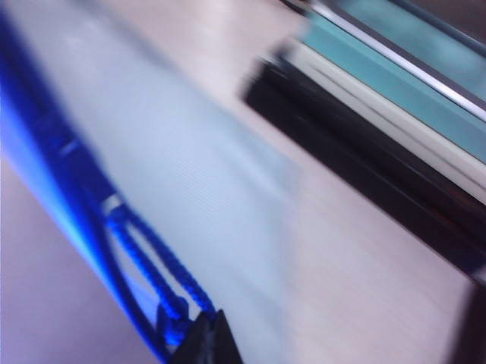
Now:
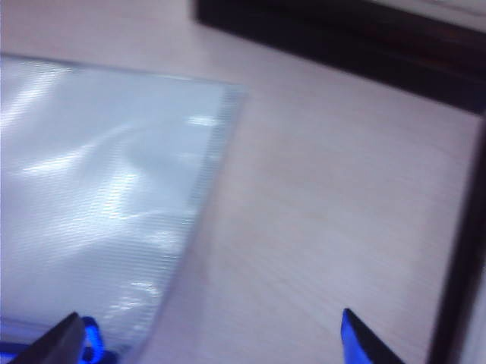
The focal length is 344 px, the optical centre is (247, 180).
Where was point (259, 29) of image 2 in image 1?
[287, 131]
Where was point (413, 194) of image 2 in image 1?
[393, 340]
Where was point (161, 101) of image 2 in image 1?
[183, 169]
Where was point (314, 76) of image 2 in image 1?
[326, 193]
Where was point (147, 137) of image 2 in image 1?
[161, 201]
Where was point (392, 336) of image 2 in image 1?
out of view
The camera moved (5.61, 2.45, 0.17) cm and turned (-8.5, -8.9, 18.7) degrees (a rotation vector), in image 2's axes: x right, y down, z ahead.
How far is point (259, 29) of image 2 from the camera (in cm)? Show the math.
Match in image 1: (287, 131)
Lens distortion: small
Corrected for the turn = (287, 131) rotated by (8.5, 8.9, -18.7) degrees = (316, 56)
Disparity in x = 316 - 259 = 57 px
Pixels from centre = 316 - 247 = 69 px
Depth = (focal length * move right - pixels from centre * move ahead) / disparity = (344 * 5.61 - 69 * 0.17) / 57 = (1929.84 - 11.73) / 57 = 1918.11 / 57 = 33.7 cm
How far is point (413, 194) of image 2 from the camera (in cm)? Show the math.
Match in image 1: (393, 340)
Lens distortion: small
Corrected for the turn = (393, 340) rotated by (8.5, 8.9, -18.7) degrees = (490, 229)
Disparity in x = 490 - 413 = 77 px
Pixels from centre = 490 - 247 = 243 px
Depth = (focal length * move right - pixels from centre * move ahead) / disparity = (344 * 5.61 - 243 * 0.17) / 77 = (1929.84 - 41.31) / 77 = 1888.53 / 77 = 24.5 cm
